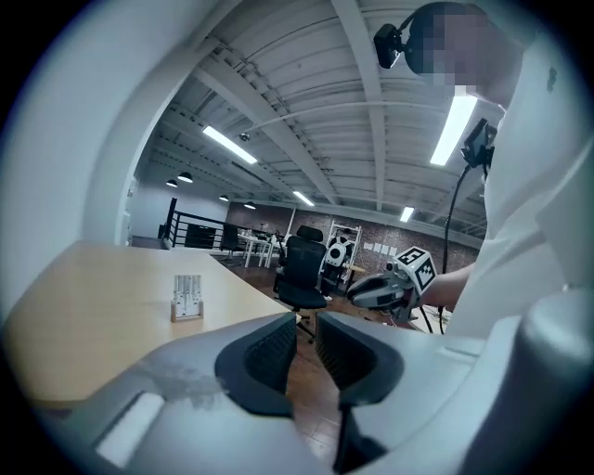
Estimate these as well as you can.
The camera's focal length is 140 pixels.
Relative to the camera, is pixel (287,355) farther off than the holder seen at (187,300)? Yes or no?
No
Less than 6 ft between the lens and pixel (311,155)? Yes or no?
No
dist pixel (318,371) to the holder seen at (187,300)?
4.5 ft
Give me the depth of pixel (350,186).
13.0 ft
